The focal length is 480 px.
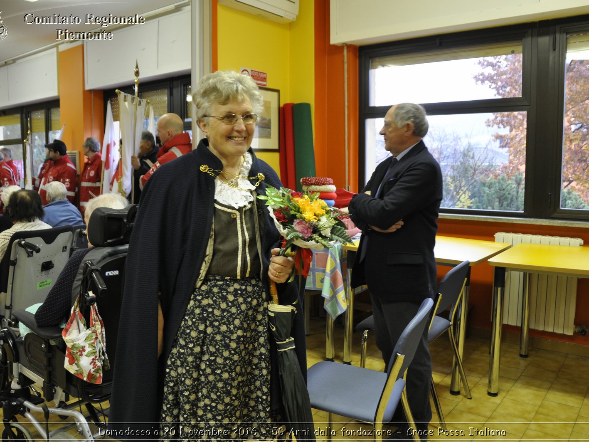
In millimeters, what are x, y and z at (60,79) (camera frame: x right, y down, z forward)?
(-1558, -944, 3224)

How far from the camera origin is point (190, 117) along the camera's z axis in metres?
3.77

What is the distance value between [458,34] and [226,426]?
373 centimetres

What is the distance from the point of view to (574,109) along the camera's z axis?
3.63 m

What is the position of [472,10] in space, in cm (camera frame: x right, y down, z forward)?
(141, -167, 379)

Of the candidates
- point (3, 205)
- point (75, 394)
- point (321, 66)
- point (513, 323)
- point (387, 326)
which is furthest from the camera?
point (321, 66)

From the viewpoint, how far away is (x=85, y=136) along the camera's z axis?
136 inches

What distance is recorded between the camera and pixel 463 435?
8.20ft

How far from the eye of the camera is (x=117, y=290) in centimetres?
202

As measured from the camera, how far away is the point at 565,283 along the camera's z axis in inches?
141

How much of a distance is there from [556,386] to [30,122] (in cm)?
385

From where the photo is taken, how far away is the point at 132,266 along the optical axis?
152cm

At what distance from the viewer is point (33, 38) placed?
3.08 m

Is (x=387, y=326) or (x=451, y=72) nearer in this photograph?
(x=387, y=326)

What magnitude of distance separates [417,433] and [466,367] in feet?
5.45

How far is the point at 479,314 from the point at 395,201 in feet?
7.55

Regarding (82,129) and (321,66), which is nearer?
(82,129)

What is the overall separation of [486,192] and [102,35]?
3252mm

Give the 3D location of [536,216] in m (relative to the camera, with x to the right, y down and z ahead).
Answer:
(1.94, -0.04, 3.82)

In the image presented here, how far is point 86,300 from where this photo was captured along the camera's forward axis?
6.07 ft

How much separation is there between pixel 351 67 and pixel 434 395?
3109mm

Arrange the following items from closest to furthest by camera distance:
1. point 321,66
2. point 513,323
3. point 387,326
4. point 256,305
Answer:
point 256,305
point 387,326
point 513,323
point 321,66

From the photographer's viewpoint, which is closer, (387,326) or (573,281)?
(387,326)
